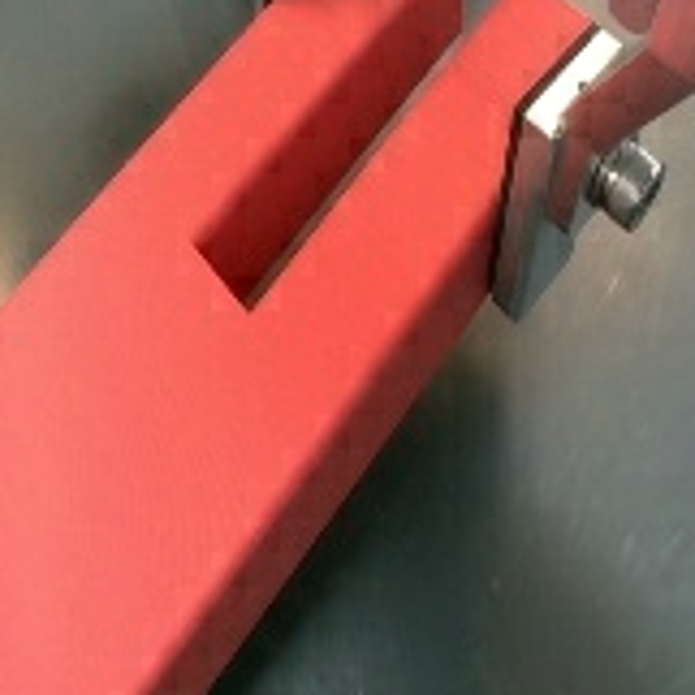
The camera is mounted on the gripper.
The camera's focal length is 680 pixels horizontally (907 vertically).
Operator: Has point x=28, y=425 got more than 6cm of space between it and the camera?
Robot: Yes.
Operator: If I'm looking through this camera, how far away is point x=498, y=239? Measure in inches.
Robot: 5.2in.
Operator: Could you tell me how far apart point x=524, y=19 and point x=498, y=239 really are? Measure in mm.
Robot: 37mm.
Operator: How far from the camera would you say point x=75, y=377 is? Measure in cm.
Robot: 12.9cm.
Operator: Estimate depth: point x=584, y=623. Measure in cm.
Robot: 13.9cm.
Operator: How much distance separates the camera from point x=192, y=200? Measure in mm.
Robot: 137mm.
